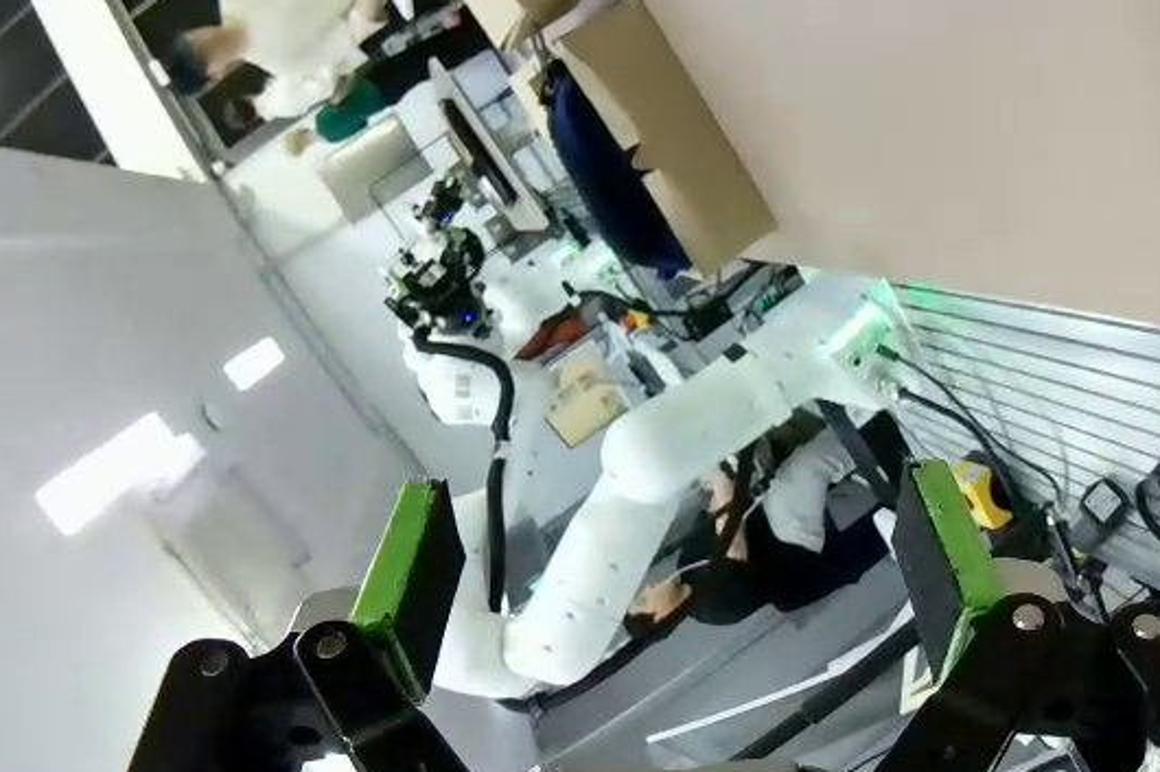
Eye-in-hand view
Prompt: Looking at this picture, how long is the box? Answer in m.
Response: 0.232

Prompt: Please report the distance between the lens and the navy case. Answer in m.
Response: 0.686

Prompt: Depth reading at the box? Answer in m.
Response: 0.660

Prompt: From the box near (686, 132), how far is the navy case near (596, 178)? Answer in m.
Response: 0.088

